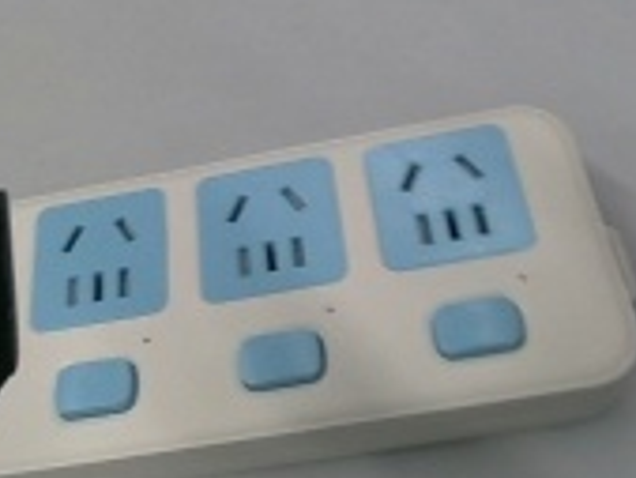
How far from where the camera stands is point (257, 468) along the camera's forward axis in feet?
0.63

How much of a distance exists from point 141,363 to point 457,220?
0.08 metres

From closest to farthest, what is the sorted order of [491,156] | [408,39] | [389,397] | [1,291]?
[1,291] → [389,397] → [491,156] → [408,39]

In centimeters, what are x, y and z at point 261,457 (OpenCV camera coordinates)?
(-1.3, 4.8, 18.5)

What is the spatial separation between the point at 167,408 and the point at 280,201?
0.05m

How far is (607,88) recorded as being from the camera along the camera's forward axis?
0.23 meters

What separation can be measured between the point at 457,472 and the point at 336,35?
0.444 feet

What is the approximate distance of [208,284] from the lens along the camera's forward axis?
0.19 metres

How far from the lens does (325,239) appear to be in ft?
0.62

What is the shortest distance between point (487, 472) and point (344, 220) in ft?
0.21

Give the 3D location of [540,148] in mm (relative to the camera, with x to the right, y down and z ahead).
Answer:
(51, -21, 193)

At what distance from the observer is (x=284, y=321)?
0.18 m

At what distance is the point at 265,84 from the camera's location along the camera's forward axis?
25.1cm

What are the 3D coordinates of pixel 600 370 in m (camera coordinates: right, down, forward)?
(0.056, 0.026, 0.170)

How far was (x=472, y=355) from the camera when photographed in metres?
0.17

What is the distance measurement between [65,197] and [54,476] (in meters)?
0.07

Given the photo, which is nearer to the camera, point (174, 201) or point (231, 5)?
point (174, 201)

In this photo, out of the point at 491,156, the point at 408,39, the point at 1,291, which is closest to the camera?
the point at 1,291

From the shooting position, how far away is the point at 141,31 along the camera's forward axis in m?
0.27

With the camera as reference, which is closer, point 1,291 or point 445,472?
point 1,291

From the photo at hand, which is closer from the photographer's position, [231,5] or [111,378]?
[111,378]

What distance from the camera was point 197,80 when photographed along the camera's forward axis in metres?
0.26

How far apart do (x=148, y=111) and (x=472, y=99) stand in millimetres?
99
